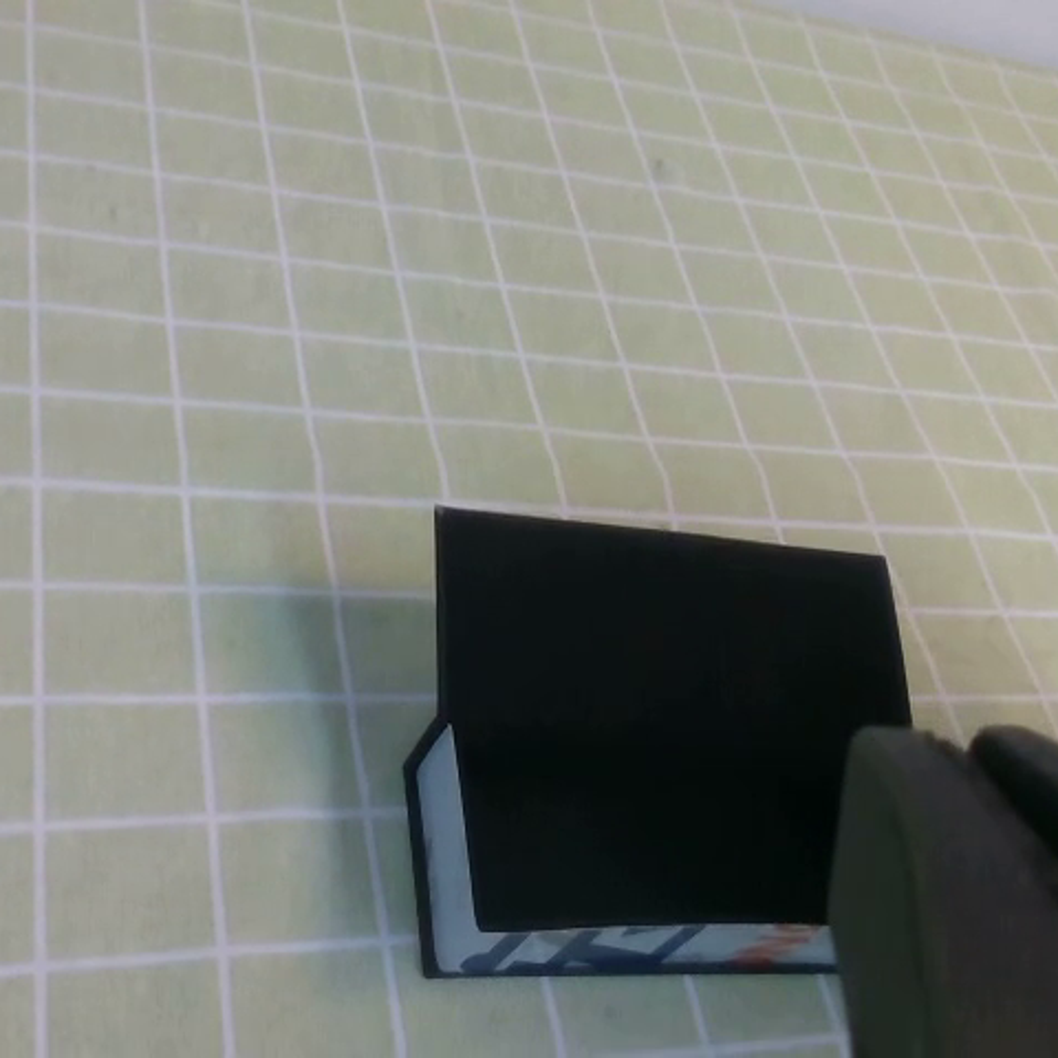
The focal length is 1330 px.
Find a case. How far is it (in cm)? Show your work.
Pixel: (649, 737)
Edges: (631, 972), (679, 534)
Span in pixels = sqrt((679 - 631)^2 + (972 - 534)^2) = 441 px
Real span: about 13.7 cm
Depth = focal length * real span / span in pixels = 1330 * 13.7 / 441 = 41.3 cm
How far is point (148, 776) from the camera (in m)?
0.400
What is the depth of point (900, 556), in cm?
53.8
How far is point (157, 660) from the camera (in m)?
0.422
